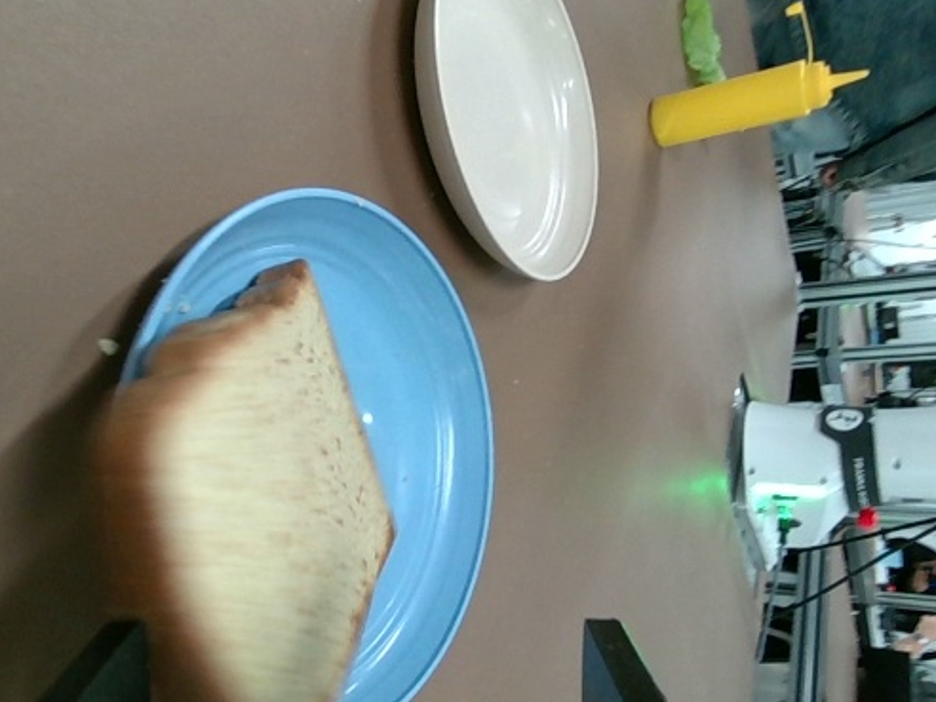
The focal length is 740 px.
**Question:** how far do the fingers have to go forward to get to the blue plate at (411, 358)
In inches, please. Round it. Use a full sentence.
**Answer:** Along the gripper's pointing direction, the blue plate at (411, 358) lies ahead of the fingertips by 7 in.

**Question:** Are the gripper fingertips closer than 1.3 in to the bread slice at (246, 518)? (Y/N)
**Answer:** N

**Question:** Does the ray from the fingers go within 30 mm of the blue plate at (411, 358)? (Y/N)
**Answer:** N

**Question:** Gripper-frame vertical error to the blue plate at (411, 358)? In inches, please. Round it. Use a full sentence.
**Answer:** The up/down move of the end effector in its own frame that lines it up with the blue plate at (411, 358) is 2 in up.

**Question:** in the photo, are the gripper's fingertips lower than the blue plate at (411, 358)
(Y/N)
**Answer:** Y.

